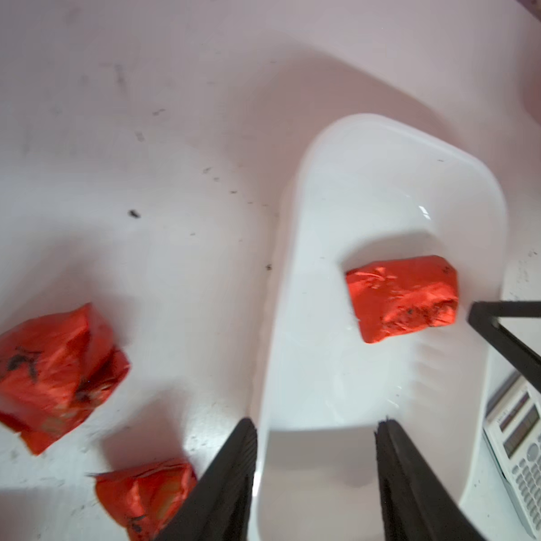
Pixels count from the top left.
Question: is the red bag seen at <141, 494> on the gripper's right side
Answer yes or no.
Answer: no

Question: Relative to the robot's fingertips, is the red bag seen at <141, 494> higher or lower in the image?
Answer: lower

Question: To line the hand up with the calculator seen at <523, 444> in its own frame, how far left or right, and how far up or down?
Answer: 21.9 cm right, 21.1 cm down

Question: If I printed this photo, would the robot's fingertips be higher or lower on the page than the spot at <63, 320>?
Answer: lower

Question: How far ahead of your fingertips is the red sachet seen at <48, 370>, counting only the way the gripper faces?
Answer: ~3.3 cm

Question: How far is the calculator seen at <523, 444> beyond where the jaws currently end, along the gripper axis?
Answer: ~14.2 cm

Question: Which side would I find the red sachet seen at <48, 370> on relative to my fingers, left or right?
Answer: left

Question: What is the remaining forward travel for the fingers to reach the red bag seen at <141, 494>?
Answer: ~3.0 cm

